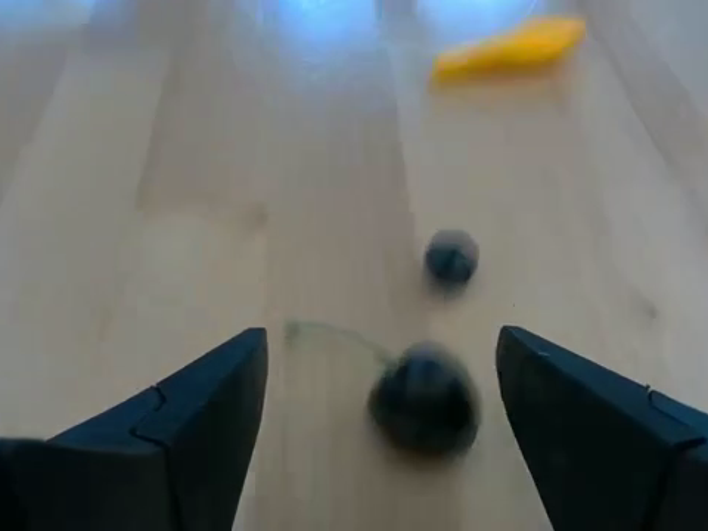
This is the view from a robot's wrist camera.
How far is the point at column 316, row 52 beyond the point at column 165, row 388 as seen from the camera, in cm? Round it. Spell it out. Sixteen centimetres.
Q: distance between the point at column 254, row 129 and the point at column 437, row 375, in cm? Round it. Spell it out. Thirteen centimetres.
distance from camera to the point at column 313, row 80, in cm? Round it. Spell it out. Twenty-two centimetres.
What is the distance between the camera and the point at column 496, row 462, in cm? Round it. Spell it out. Twelve centimetres.
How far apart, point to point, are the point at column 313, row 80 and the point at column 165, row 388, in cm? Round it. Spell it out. Eighteen centimetres.
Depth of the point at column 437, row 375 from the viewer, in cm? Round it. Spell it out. Twelve centimetres.
